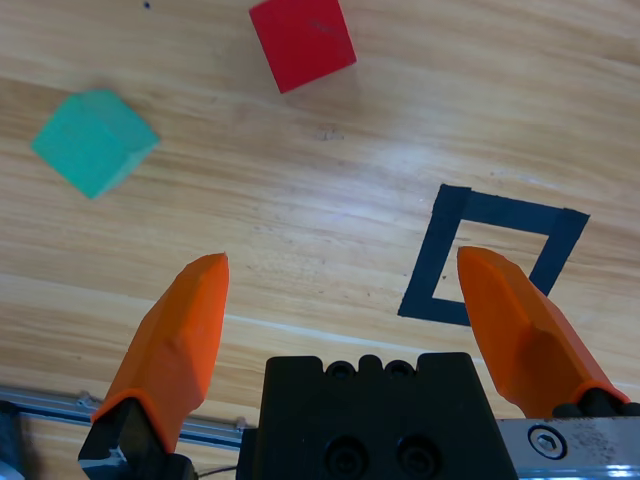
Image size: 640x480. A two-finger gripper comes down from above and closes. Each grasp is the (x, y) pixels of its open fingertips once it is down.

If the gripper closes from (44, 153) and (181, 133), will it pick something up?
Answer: Yes

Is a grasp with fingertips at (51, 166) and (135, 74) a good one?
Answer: Yes

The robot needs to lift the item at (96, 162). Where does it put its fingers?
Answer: [[114, 63], [125, 207]]

